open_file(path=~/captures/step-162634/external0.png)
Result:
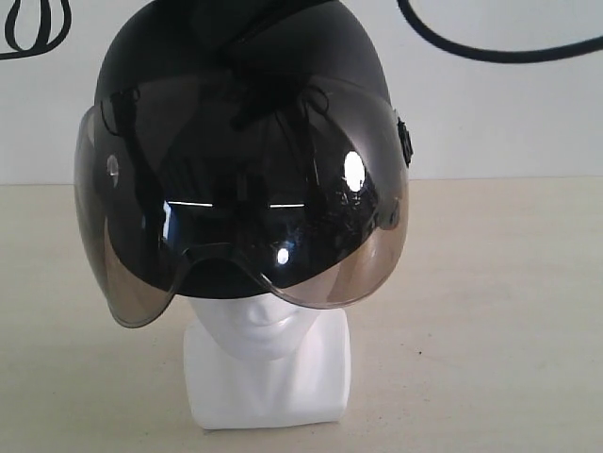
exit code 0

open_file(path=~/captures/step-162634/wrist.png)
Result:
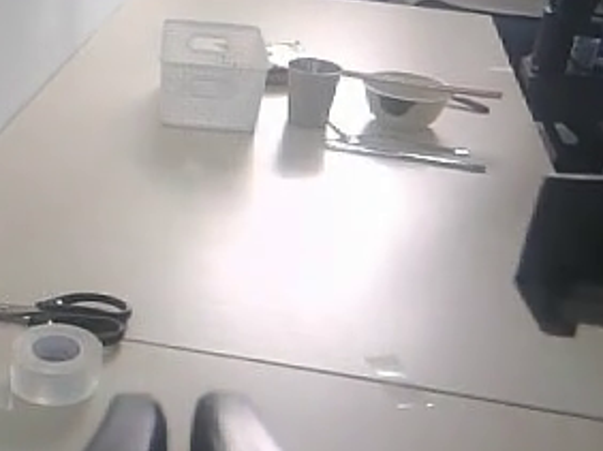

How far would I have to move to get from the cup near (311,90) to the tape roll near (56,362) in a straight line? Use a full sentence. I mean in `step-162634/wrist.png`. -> The vector from the cup near (311,90) to the tape roll near (56,362) has a length of 2.1 feet.
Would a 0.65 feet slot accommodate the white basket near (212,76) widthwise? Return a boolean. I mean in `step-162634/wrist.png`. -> true
